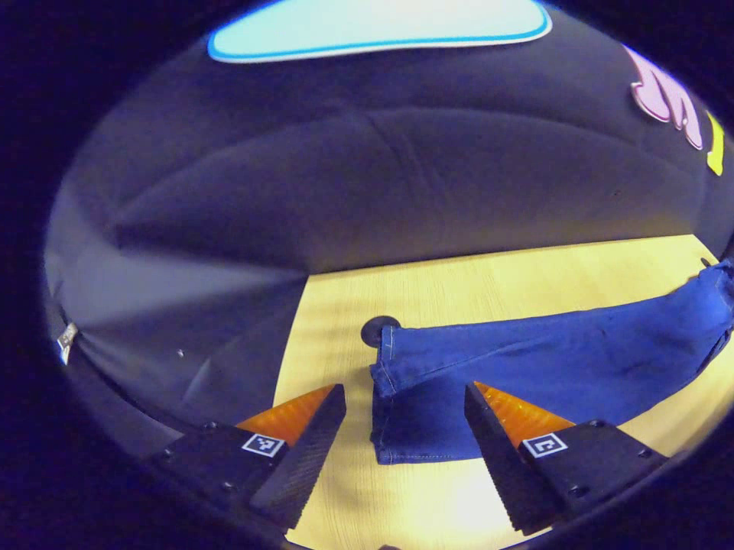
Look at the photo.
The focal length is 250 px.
what's the real distance the pale wooden table at column 500, row 275 to the blue denim jeans at column 531, row 359
Roughly is fine.
Answer: ~7 inches
Looking at this photo, would you say the pale wooden table at column 500, row 275 is nearer to the camera than the blue denim jeans at column 531, row 359? Return a boolean.
Answer: False
Say which is nearer to the lens: the spot at column 603, row 225 or the spot at column 595, row 355.
Answer: The spot at column 595, row 355
Guess how far the spot at column 270, row 134 is from the lens. Roughly is fine.
Answer: ~7 inches
Give me the depth of the spot at column 615, row 327. Roughly is fine.
Answer: ~8 inches
Distance from camera: which is greater, the spot at column 407, row 379 or the spot at column 355, row 296?
Answer: The spot at column 355, row 296
How far does the camera sit from the spot at column 342, row 261? Roughly is fine.
Answer: ~15 inches
